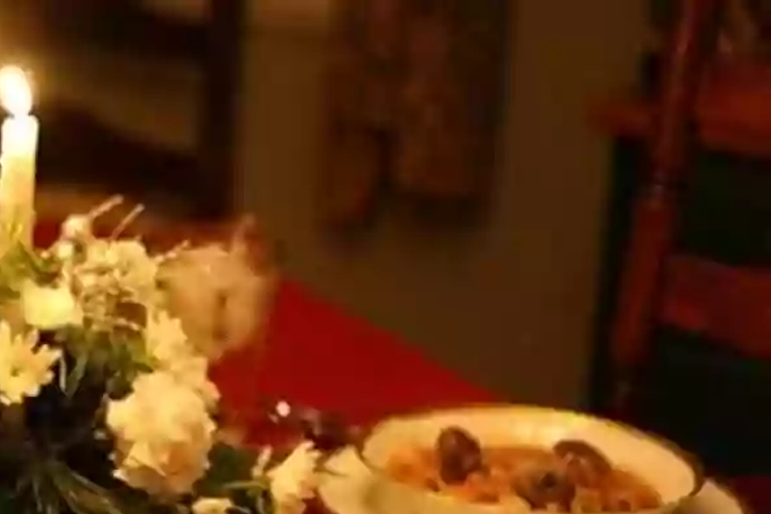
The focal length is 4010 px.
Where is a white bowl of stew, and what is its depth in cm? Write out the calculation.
Position in the image: (529, 478)
Opposite edges: (363, 459), (698, 491)
Span in pixels = √((698 − 363)² + (491 − 459)²) = 337 px
Real span ≈ 21.1 cm
Depth = focal length × real span ÷ span in pixels = 4010 × 21.1 ÷ 337 = 251.1 cm
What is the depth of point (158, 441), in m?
2.196
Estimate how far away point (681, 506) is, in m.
2.531
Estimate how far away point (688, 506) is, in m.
2.555
